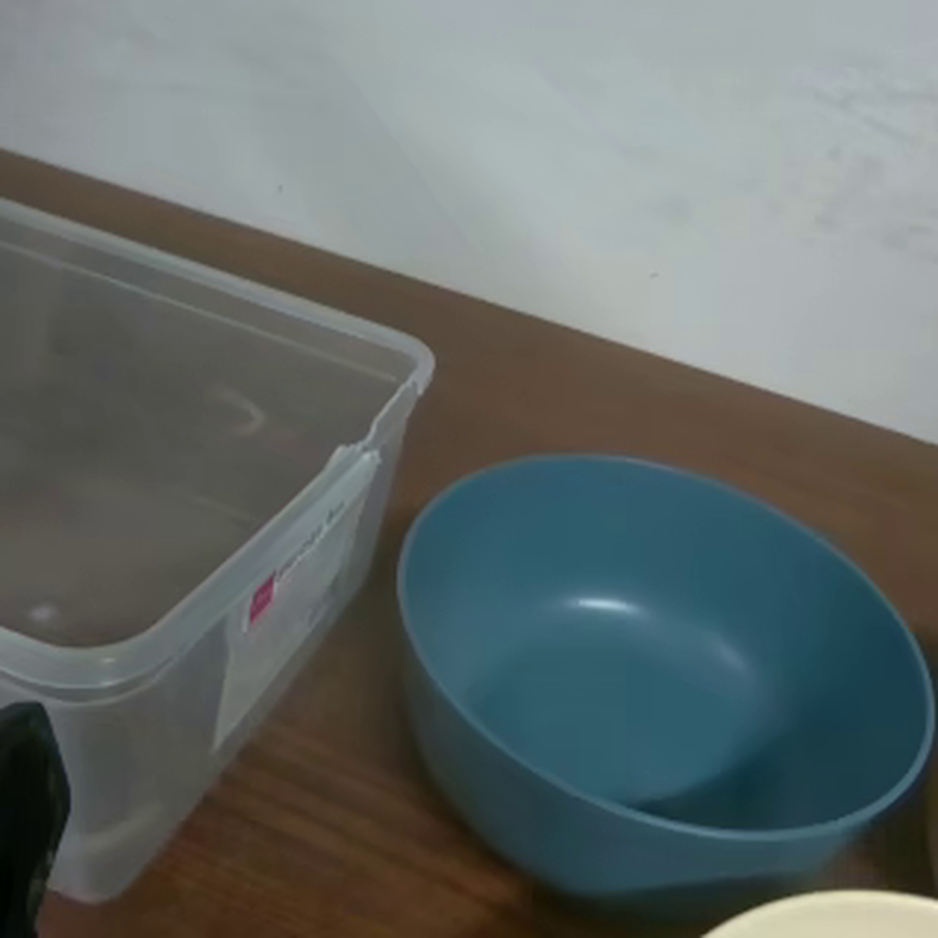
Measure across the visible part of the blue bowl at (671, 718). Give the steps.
True size ~ 15.8 cm
Opposite edges: (407, 685), (927, 685)
Size in the image = 927 - 407 = 520 px
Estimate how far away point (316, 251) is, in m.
0.671
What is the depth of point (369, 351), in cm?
34.0
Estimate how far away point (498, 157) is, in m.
0.615
